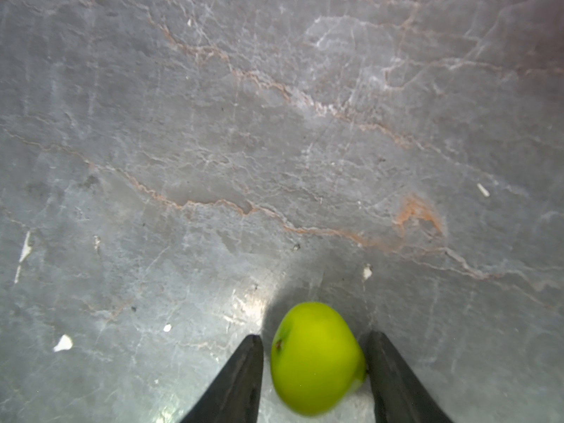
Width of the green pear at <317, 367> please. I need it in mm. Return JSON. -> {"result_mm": 31}
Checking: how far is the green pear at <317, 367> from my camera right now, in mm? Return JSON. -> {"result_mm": 79}
